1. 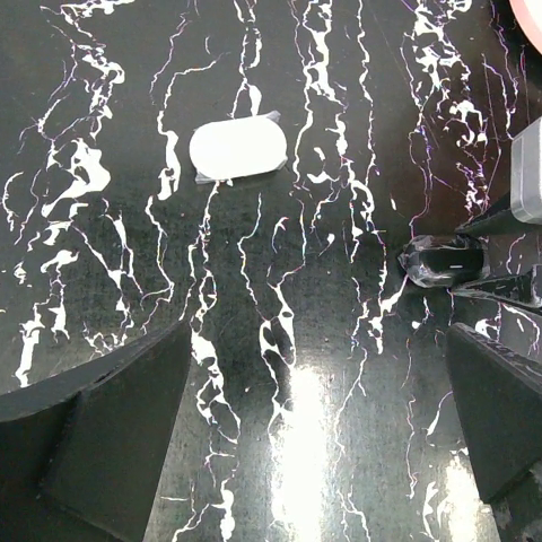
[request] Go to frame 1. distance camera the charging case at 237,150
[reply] 12 inches
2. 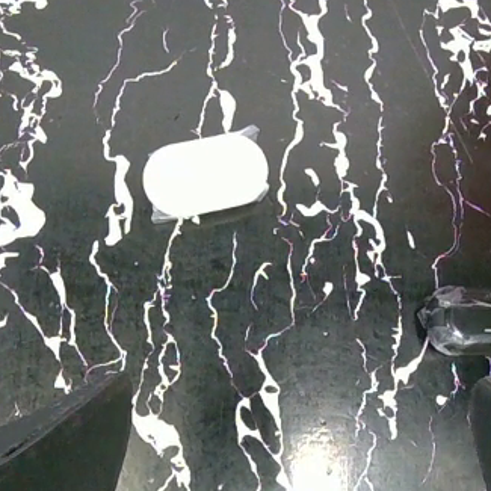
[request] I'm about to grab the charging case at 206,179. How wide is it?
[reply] 2 inches
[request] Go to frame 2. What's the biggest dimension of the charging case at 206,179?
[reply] 3 inches
